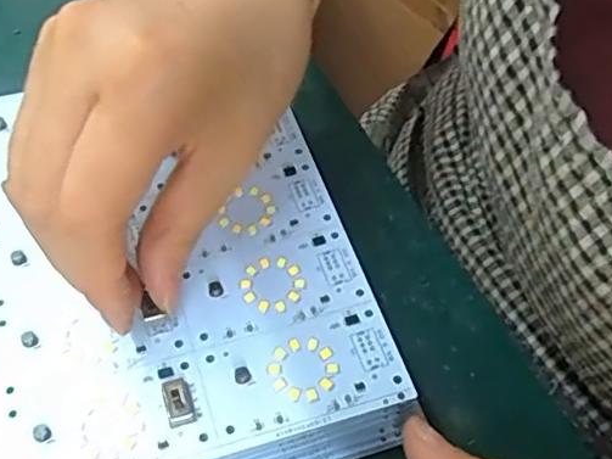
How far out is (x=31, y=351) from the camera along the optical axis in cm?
21.8

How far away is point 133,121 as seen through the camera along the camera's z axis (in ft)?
0.58

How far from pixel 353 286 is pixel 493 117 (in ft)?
0.22

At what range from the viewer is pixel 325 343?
22.1 cm

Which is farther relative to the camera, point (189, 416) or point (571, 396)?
point (571, 396)

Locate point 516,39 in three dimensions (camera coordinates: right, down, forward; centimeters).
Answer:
(5.7, -5.1, 20.1)

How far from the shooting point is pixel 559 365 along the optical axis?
0.27m

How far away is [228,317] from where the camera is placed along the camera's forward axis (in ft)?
0.74

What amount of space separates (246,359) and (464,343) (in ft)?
0.28

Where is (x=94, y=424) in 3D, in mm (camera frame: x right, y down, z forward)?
(-62, 57, 204)

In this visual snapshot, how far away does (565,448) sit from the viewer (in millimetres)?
265

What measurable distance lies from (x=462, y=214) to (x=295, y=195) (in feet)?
0.29

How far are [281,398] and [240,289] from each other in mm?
41

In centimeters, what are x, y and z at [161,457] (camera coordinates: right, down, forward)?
(-4.1, 6.5, 19.9)

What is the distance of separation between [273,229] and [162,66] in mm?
85

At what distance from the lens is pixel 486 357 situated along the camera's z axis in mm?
258

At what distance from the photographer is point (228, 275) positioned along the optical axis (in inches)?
9.27

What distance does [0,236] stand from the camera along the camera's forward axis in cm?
24.3

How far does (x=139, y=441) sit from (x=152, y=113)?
9.3cm

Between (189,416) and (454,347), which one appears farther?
(454,347)
